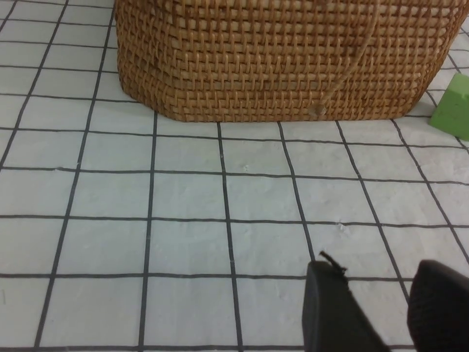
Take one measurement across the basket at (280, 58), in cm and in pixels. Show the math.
True size ≈ 25.0 cm
Edges: (117, 61), (443, 61)
Apparent size = 443 − 117 = 326 px
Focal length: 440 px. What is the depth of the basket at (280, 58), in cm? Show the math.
Depth = focal length × true size ÷ apparent size = 440 × 25.0 ÷ 326 = 33.7 cm
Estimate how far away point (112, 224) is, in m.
0.26
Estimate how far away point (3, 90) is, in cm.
34.9
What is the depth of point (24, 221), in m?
0.26
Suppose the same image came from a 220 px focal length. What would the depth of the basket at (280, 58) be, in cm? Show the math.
Depth = focal length × true size ÷ apparent size = 220 × 25.0 ÷ 326 = 16.9 cm
